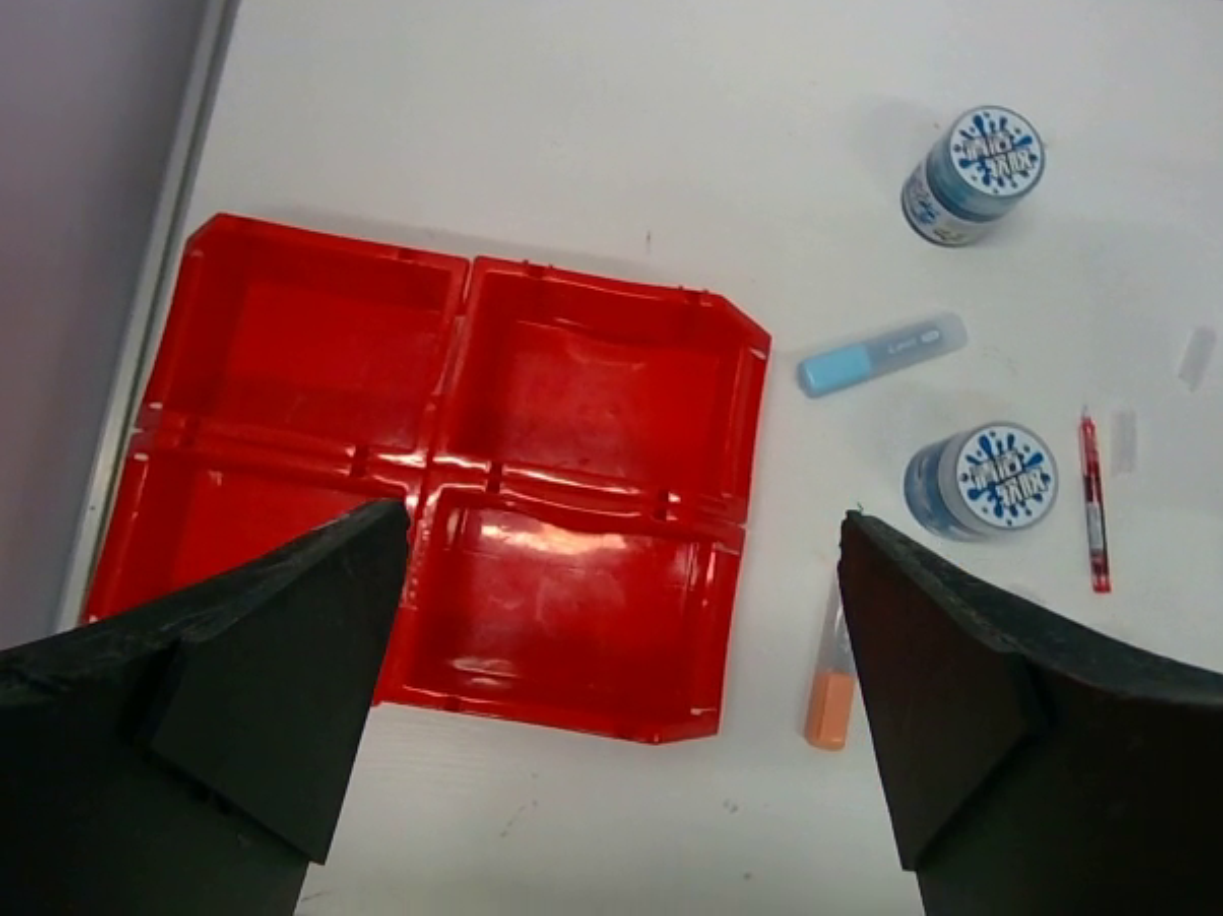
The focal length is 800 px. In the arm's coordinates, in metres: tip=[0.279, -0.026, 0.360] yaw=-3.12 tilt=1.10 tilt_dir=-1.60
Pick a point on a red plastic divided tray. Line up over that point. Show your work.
Red plastic divided tray: at (557, 419)
Spot straight below the gripper: (585, 586)
Error right in the image: about -0.020 m
Error up in the image: about 0.103 m
Image right, in the arm's axes = (cos(yaw), sin(yaw)) = (cos(-3.12), sin(-3.12)) = (-1.000, -0.022)
Image up, in the arm's axes = (-sin(yaw), cos(yaw)) = (0.022, -1.000)
Move = error right * image right + error up * image up = -0.020 * (-1.000, -0.022) + 0.103 * (0.022, -1.000) = (0.022, -0.103) m
New position = tip + move = (0.279, -0.026) + (0.022, -0.103) = (0.301, -0.129) m
Length of the move = sqrt(0.022^2 + (-0.103)^2) = 0.105 m
Already lined up (within 0.02 m)? 0.105 >= 0.02, so no
